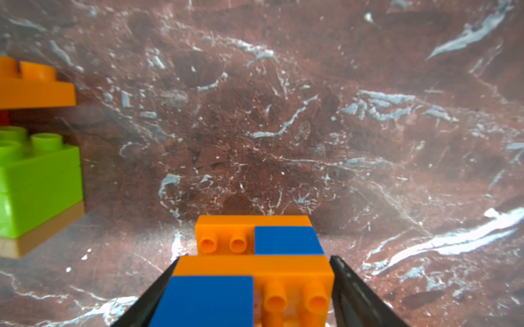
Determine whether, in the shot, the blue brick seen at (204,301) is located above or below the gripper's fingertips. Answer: The blue brick seen at (204,301) appears below the gripper's fingertips in the shot.
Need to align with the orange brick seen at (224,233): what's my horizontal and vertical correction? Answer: Shift 1.8 centimeters to the left and 1.1 centimeters up.
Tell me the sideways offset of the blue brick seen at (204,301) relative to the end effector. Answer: From here, 1.8 centimeters to the left.
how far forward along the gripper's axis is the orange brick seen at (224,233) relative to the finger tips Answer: About 0.9 centimeters.
